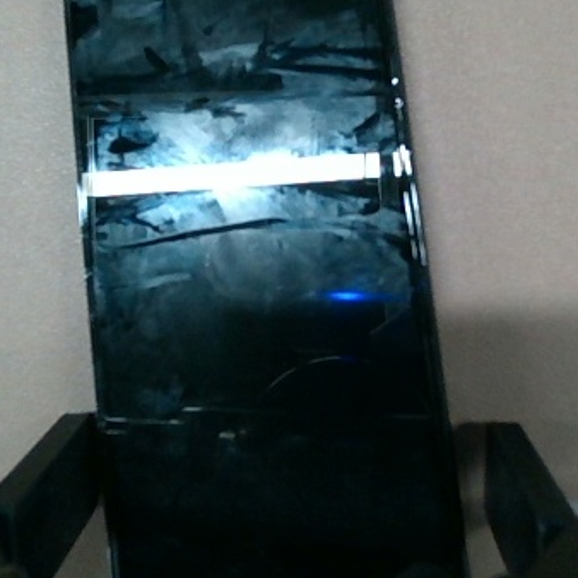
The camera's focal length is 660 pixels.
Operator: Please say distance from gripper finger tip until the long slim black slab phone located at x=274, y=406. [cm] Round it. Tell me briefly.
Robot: Looks like 3 centimeters.
